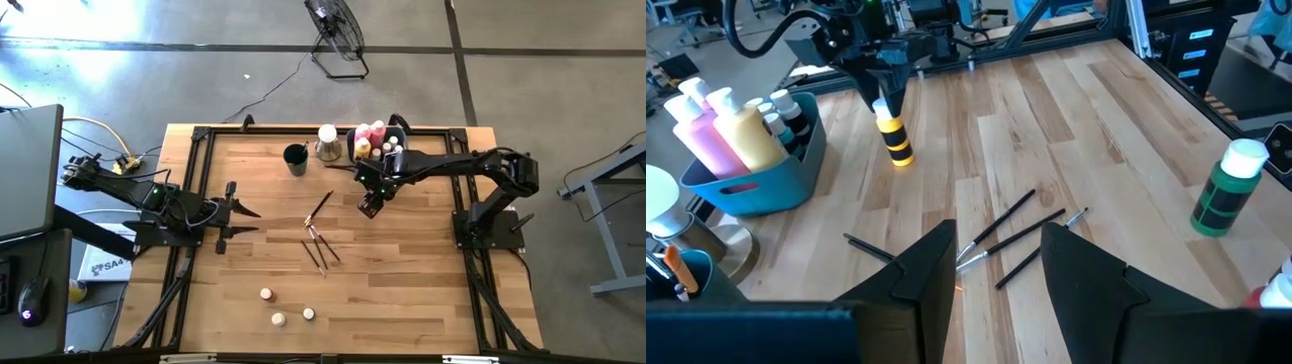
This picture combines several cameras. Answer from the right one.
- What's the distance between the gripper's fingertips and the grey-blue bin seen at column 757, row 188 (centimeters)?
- Close to 40.9 centimeters.
